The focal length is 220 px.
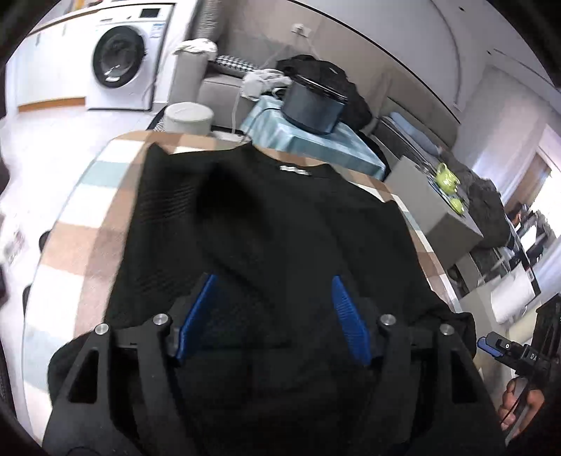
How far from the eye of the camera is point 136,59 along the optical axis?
1.075m

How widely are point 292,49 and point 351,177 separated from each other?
221.3 centimetres

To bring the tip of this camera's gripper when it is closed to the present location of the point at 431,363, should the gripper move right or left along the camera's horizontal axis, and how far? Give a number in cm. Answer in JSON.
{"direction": "right", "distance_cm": 5.8}

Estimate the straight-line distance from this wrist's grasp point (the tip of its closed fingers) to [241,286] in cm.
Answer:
12.2

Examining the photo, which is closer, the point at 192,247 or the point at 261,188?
the point at 192,247

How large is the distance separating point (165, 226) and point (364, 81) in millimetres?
3069

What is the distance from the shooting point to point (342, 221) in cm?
40.1

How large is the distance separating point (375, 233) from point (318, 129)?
28.44 inches

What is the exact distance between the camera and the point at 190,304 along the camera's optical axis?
3.44 inches

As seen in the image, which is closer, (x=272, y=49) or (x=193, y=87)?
(x=193, y=87)

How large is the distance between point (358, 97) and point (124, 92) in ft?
6.549

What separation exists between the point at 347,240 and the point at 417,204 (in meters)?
0.621

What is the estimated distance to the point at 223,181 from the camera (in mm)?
357

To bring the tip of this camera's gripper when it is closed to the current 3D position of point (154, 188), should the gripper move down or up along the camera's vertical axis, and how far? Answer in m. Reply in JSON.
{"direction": "up", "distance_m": 0.085}

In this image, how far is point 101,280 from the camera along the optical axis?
0.583 ft

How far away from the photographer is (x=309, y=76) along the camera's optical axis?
1.466 metres

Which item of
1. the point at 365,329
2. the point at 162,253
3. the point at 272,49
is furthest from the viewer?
the point at 272,49

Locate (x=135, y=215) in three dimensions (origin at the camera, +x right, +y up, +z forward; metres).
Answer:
(-0.184, 0.007, 0.248)

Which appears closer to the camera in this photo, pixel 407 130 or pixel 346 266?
pixel 346 266

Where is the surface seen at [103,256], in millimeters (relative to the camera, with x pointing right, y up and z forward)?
(-201, -42, 197)

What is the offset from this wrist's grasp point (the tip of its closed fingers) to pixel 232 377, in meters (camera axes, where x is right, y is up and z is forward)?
(-0.036, -0.110, 0.029)

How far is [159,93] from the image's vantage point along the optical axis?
4.802ft

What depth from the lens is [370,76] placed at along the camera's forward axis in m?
2.205

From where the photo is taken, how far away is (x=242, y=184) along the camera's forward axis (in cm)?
36.6

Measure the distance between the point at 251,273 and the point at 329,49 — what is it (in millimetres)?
2834

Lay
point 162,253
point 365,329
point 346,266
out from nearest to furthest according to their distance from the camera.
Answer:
point 365,329 < point 162,253 < point 346,266

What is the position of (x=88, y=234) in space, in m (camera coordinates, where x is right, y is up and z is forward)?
(-0.240, -0.017, 0.206)
